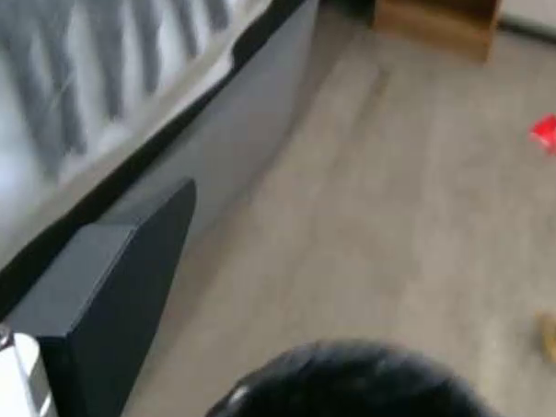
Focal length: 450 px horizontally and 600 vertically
Measured in 3D, the distance from the surface at (x=42, y=160) to the surface at (x=380, y=154) is 79.7 cm.
Measured in 3D, the distance from the surface at (x=319, y=262) to the surface at (x=495, y=151) is 57.0 cm.
Measured in 3D, the distance from the surface at (x=304, y=116) to the surface at (x=187, y=406) is 63.8 cm.
The camera's distance to the surface at (x=304, y=116) comes out to 110.9 cm.
Between the surface at (x=495, y=151) and the surface at (x=42, y=160), the more distant from the lens is the surface at (x=495, y=151).
The estimated depth of the surface at (x=5, y=242) from the camera is 34.1 cm.
